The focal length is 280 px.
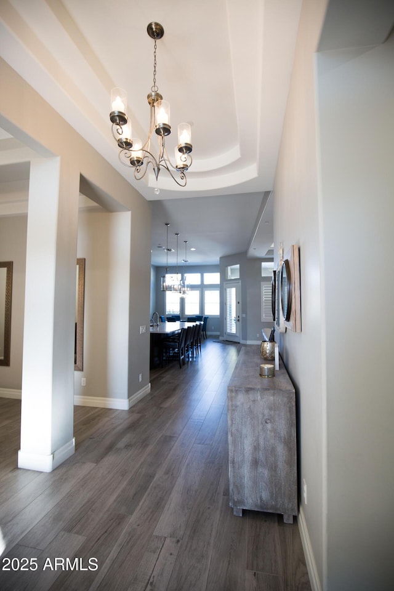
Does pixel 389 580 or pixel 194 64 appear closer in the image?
pixel 389 580

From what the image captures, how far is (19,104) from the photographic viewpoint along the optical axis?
6.87 ft

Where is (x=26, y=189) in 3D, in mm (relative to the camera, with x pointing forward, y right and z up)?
(3934, -2420, 1504)

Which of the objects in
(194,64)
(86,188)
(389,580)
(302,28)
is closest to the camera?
(389,580)

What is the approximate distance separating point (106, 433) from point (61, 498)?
3.59 feet

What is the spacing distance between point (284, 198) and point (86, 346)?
10.8 feet

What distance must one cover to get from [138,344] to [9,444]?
1874mm

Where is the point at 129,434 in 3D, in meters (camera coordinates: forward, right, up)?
(3.12, -0.76, -1.56)

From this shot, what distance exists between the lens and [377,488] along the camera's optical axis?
45.6 inches

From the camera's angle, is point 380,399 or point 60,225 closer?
point 380,399

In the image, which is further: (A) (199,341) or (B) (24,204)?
(A) (199,341)

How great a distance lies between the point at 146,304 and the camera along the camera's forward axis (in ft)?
14.7

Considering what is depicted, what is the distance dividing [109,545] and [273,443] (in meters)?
1.15

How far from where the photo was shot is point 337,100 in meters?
1.26

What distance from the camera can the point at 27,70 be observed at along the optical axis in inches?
81.2

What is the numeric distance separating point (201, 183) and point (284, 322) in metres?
2.55

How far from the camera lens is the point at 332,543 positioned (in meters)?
1.18

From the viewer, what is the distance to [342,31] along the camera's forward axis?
119 cm

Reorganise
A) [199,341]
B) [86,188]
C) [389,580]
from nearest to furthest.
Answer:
[389,580] → [86,188] → [199,341]

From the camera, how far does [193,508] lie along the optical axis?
1.96 meters

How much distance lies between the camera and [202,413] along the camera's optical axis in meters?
3.75

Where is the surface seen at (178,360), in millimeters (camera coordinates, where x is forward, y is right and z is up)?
(7281, -492, -1703)

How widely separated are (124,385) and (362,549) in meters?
3.24
